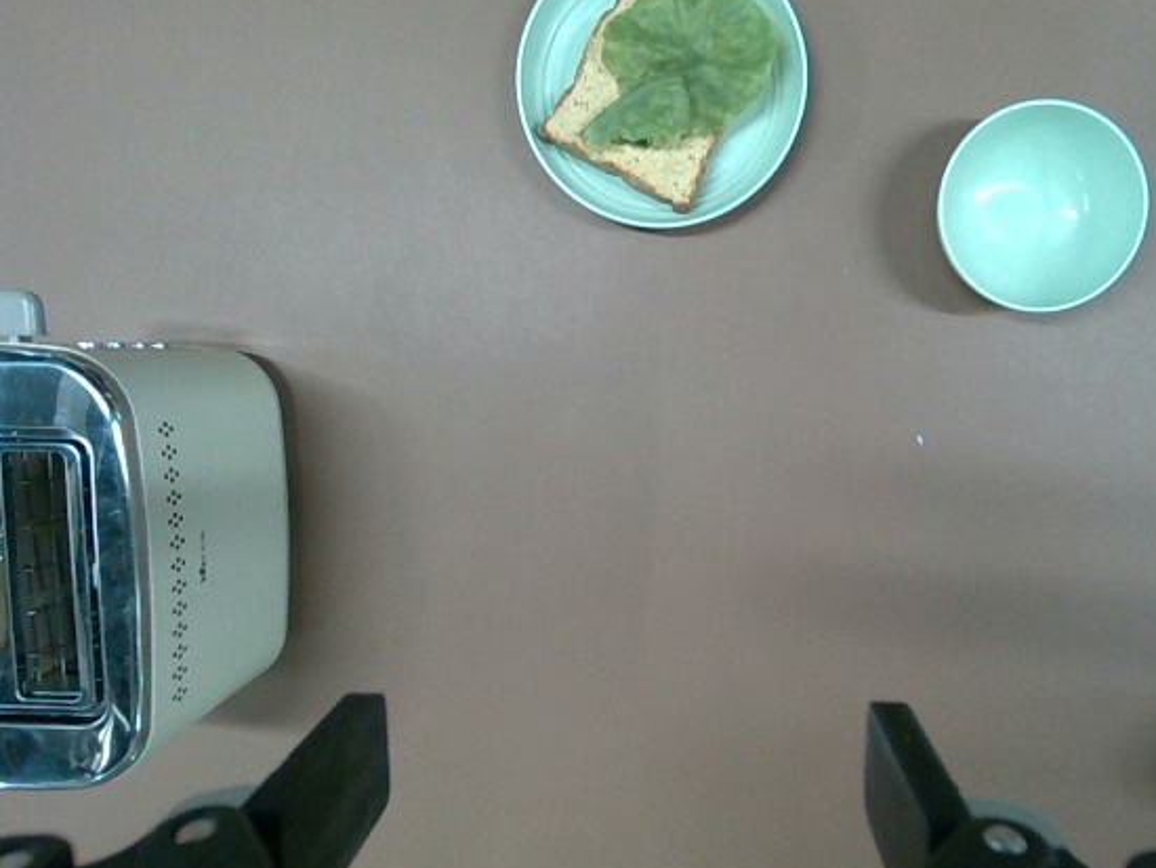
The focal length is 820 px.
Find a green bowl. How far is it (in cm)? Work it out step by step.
Position in the image: (1043, 192)
Edge pixels: (970, 132), (1116, 278)
Apparent size = √((1116 − 970)² + (278 − 132)²) = 206 px
Physical size ≈ 13.7 cm
Depth = focal length × physical size / apparent size = 820 × 13.7 / 206 = 54.5 cm
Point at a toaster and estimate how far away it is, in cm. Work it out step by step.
Position in the image: (141, 448)
Edge pixels: (145, 343), (145, 755)
Apparent size = 755 − 343 = 412 px
Physical size ≈ 25.0 cm
Depth = focal length × physical size / apparent size = 820 × 25.0 / 412 = 49.8 cm
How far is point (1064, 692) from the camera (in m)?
0.611
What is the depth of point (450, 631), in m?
0.625
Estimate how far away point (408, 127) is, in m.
0.586
